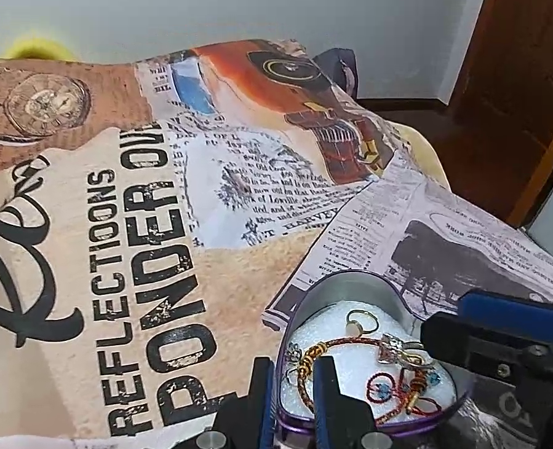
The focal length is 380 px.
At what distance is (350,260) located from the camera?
25.6 cm

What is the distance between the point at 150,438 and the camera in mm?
157

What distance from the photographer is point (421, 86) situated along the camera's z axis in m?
1.959

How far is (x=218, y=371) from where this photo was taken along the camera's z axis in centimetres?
19.1

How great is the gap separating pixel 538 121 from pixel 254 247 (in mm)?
1837

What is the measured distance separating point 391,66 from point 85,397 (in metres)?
1.965

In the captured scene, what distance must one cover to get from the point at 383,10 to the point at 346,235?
1655mm

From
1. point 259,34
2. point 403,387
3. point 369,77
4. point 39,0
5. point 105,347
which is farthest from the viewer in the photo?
point 369,77

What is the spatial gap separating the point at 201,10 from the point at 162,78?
766 millimetres

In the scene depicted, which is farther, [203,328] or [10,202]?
[10,202]

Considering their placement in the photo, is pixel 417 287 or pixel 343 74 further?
pixel 343 74

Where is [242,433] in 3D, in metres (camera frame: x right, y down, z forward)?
(-0.009, 0.048, 0.078)

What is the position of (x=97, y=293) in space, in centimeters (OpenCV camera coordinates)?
(-11.4, 4.1, 21.7)

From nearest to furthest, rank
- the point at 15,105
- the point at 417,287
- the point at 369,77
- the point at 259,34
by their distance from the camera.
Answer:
the point at 417,287 < the point at 15,105 < the point at 259,34 < the point at 369,77

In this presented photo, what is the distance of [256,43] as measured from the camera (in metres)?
0.702

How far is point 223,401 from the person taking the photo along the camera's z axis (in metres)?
0.177

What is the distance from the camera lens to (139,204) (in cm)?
27.4

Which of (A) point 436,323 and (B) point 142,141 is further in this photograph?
(B) point 142,141

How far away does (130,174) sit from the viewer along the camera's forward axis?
0.956ft

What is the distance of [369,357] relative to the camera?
0.583 feet

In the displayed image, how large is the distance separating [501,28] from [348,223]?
6.425ft

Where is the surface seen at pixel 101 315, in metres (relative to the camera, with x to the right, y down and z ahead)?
(-0.107, 0.052, 0.208)

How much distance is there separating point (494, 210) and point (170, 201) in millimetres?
1547
